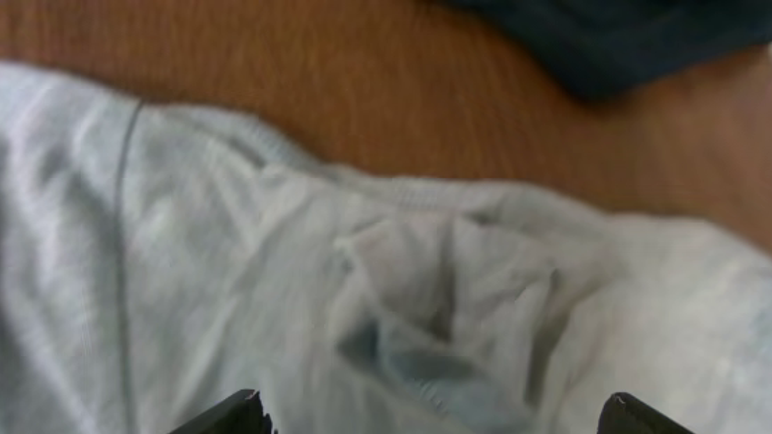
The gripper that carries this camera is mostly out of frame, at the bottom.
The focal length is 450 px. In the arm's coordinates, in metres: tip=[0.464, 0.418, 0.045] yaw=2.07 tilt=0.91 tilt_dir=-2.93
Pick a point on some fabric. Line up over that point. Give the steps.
Fabric: pixel (434, 312)
Going straight down, the gripper lands at: (378, 427)
Gap right in the image ≈ 0.016 m
Gap up in the image ≈ 0.035 m
Image right, in the arm's axes = (cos(yaw), sin(yaw)) = (cos(2.07), sin(2.07)) = (-0.479, 0.878)
Image up, in the arm's axes = (-sin(yaw), cos(yaw)) = (-0.878, -0.479)
Move = gap right * image right + gap up * image up = 0.016 * (-0.479, 0.878) + 0.035 * (-0.878, -0.479) = (-0.038, -0.003) m
Goal = tip + move = (0.464, 0.418) + (-0.038, -0.003) = (0.426, 0.415) m
Length of the move = sqrt((-0.038)^2 + (-0.003)^2) = 0.038 m
Lined up before the move (within 0.02 m)? 0.038 >= 0.02, so no
